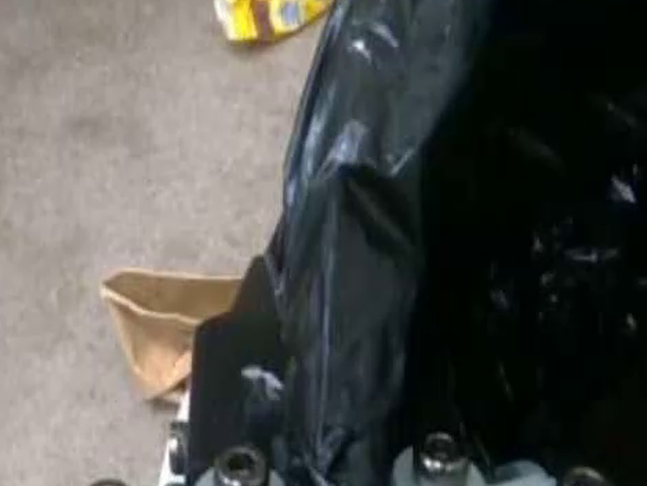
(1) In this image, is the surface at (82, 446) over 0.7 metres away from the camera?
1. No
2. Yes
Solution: 1.
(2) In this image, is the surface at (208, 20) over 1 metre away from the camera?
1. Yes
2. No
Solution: 2.
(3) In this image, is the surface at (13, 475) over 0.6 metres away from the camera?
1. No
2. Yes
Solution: 1.
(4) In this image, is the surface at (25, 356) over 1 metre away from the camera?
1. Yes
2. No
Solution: 2.
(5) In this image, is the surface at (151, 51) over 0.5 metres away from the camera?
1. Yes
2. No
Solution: 1.
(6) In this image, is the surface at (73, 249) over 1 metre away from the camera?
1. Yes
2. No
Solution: 2.
